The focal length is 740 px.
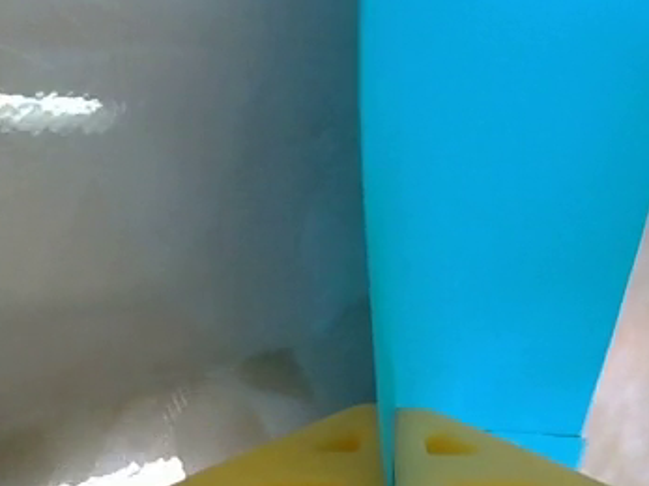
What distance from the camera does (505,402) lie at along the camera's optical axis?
142 millimetres

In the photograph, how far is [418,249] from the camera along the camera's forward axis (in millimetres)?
123

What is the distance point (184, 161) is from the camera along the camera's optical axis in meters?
0.099

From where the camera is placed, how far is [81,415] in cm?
10.1

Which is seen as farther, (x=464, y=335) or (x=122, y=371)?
(x=464, y=335)

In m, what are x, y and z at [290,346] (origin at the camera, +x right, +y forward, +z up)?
(-0.005, 0.116, -0.016)

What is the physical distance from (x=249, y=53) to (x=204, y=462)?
0.195 ft

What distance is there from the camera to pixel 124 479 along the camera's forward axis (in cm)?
10.6

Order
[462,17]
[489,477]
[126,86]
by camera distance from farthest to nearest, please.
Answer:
[462,17] → [126,86] → [489,477]

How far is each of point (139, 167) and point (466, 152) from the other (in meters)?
0.056

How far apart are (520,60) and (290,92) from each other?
0.151 ft

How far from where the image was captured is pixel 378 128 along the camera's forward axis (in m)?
0.114

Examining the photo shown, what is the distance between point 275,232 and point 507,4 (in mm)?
56

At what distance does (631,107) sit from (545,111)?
0.026m

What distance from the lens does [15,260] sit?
91 millimetres

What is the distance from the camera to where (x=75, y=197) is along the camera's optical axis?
9.3 centimetres

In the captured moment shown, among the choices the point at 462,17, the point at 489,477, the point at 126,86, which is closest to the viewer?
the point at 489,477

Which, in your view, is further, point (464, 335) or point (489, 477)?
point (464, 335)

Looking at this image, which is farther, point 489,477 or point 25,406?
point 25,406

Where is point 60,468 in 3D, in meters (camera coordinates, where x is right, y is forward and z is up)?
(-0.034, 0.101, -0.029)

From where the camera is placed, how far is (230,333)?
10.9 centimetres

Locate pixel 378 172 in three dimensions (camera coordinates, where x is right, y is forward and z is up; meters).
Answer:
(0.009, 0.116, 0.011)

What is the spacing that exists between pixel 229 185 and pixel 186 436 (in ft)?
0.119
